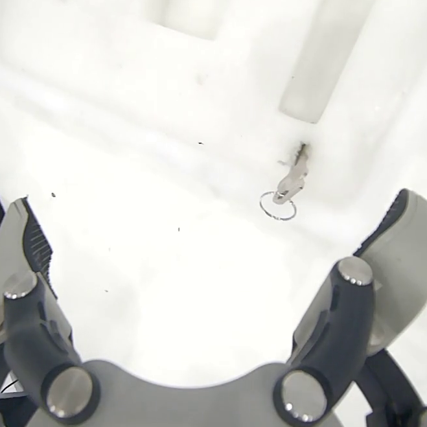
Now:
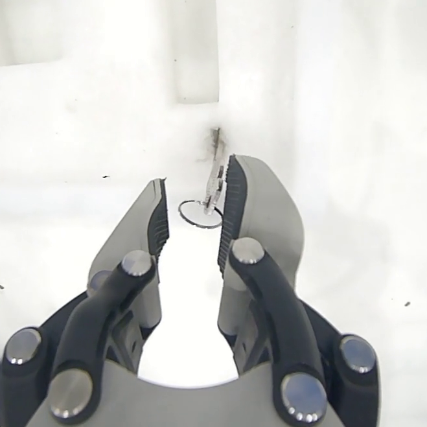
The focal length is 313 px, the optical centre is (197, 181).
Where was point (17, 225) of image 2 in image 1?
[94, 150]
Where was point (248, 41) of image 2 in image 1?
[364, 89]
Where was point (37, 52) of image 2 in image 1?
[194, 26]
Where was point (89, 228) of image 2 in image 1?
[152, 177]
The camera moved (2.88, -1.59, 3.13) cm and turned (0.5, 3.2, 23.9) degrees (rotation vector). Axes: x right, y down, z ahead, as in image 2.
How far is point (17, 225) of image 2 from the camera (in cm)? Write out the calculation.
Match in image 1: (94, 150)
Lens distortion: small
Without the rotation = (94, 150) rotated by (-0.5, -3.2, -23.9) degrees = (71, 201)
Shift in x = 71 - 17 = 54 px
Pixels from centre = 71 - 197 = -126 px
Depth = (focal length * move right - pixels from centre * move ahead) / shift = (313 * 2.88 - (-126) * 3.13) / 54 = (901.44 - (-394.38)) / 54 = 1295.82 / 54 = 24.0 cm
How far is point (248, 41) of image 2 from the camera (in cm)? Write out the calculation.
Match in image 1: (364, 89)
Lens distortion: too large to triangulate
Depth by eye ~ 12.4 cm
